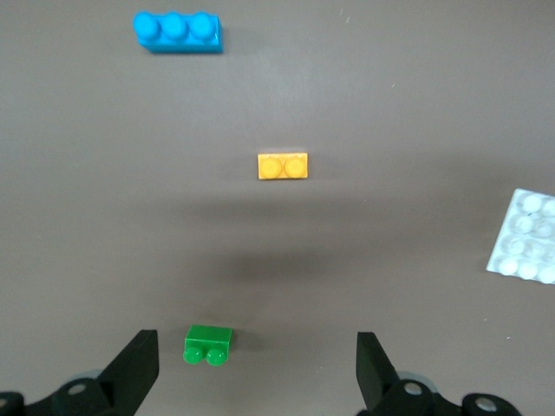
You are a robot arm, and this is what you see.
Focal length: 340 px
distance from camera to the yellow block = 42.6 cm
